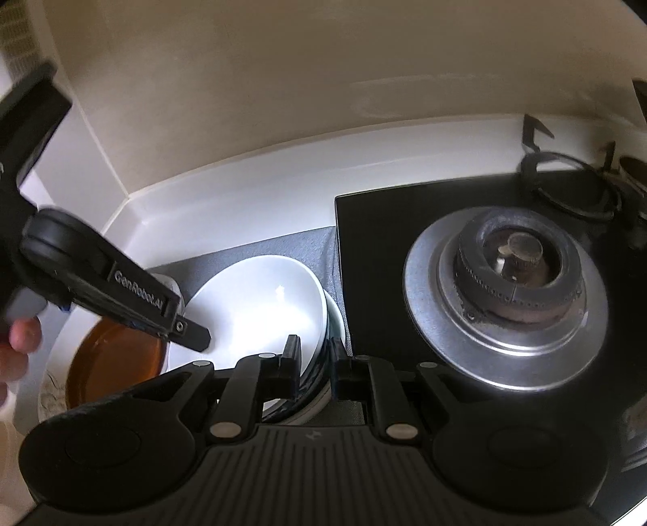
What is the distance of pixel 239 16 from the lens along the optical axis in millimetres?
269

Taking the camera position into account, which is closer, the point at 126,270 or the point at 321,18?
the point at 126,270

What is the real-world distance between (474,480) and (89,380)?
1.157 feet

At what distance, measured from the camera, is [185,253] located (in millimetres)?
371

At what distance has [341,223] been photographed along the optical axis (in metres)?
0.33

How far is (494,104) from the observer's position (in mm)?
343

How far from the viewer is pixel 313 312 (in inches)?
6.29

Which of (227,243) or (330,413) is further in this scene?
(227,243)

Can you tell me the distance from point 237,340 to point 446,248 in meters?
0.20

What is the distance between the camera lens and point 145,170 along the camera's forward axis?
1.398 feet

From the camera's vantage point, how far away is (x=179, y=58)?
0.30m

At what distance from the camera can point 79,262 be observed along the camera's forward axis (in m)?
0.08

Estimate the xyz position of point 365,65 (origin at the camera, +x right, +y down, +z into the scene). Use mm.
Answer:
(64, -266, 323)

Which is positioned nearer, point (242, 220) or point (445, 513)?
point (445, 513)

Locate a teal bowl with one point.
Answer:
(335, 319)

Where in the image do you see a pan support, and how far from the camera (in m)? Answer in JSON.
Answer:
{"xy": [565, 182], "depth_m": 0.291}

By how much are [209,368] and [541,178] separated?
43.0 centimetres

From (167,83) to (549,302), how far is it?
1.636 ft

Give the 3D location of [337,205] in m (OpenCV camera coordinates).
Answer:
(0.025, -0.077, 0.359)
